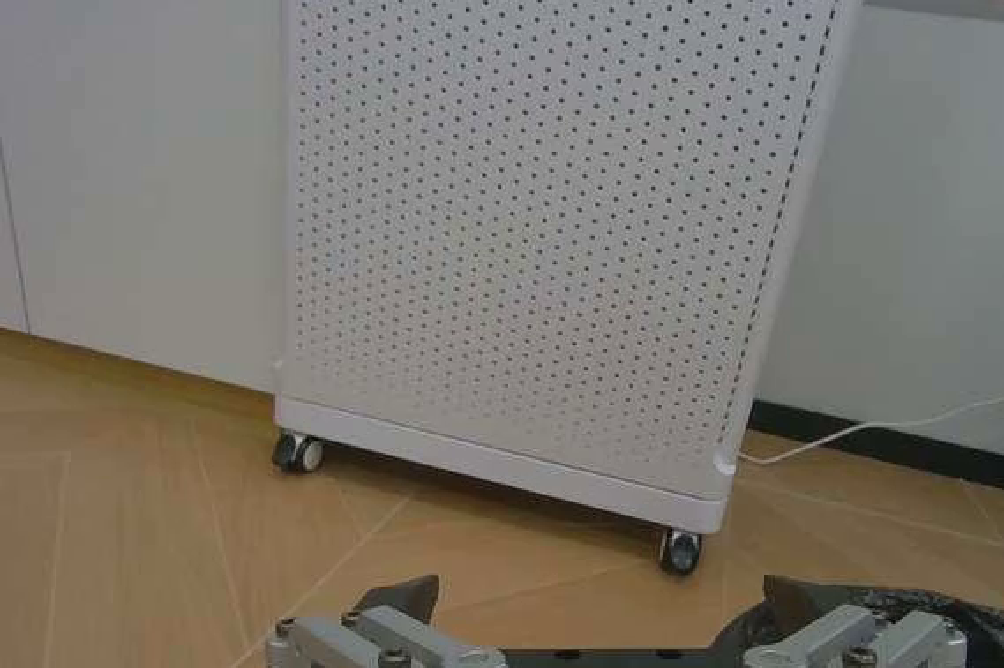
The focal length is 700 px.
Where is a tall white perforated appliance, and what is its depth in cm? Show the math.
Pixel: (547, 207)
Opposite edges: (289, 268), (783, 279)
Apparent span = √((783 − 289)² + (279 − 268)²) = 494 px
Physical span ≈ 52.1 cm
Distance from the camera = focal length × physical span ÷ apparent span = 700 × 52.1 ÷ 494 = 73.8 cm
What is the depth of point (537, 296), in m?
0.709
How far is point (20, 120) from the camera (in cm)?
81.8
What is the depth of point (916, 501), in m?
1.080
